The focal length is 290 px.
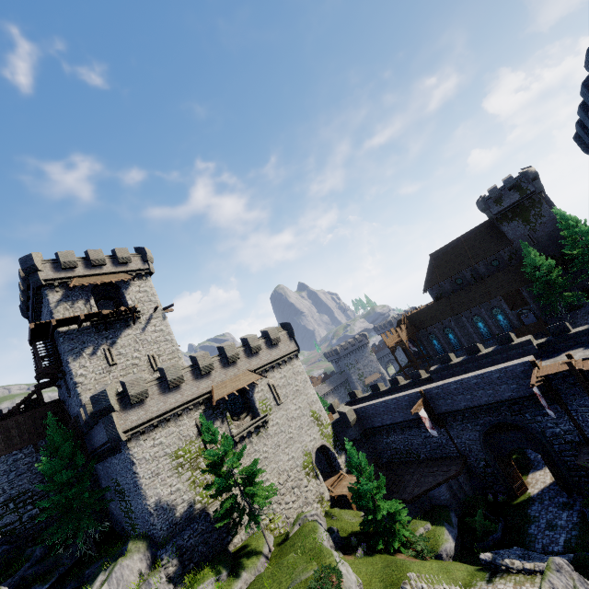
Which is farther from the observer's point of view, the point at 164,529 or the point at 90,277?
the point at 90,277

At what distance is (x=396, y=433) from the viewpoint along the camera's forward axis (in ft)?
108

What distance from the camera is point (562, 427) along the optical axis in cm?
2308

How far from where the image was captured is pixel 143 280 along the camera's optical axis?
33844 millimetres

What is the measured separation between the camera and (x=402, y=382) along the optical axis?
118 feet

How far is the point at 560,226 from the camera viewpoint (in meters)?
37.4

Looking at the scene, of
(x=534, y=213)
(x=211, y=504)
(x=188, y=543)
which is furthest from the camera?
(x=534, y=213)

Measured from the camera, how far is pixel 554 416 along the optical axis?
69.6 feet

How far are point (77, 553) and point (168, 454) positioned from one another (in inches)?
405

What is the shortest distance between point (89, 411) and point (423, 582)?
83.4ft

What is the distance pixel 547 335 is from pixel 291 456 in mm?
39864

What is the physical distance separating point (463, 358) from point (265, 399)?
2086 cm

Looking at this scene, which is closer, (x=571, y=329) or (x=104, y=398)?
(x=104, y=398)

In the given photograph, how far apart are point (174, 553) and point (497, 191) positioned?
5660cm

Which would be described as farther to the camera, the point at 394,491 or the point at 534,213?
the point at 534,213

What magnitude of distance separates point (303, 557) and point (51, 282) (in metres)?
31.0

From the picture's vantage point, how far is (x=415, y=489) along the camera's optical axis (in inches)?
1067

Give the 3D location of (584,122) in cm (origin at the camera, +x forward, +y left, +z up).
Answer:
(1435, -1415, 836)

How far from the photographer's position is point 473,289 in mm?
48250

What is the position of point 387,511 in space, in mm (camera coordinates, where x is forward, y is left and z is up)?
(22734, -7211, -16731)

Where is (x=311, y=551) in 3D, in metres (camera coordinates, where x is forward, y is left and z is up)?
(19.11, -1.10, -16.69)

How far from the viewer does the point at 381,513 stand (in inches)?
867

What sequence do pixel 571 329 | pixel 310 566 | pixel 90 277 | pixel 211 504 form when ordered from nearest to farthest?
pixel 310 566
pixel 211 504
pixel 571 329
pixel 90 277
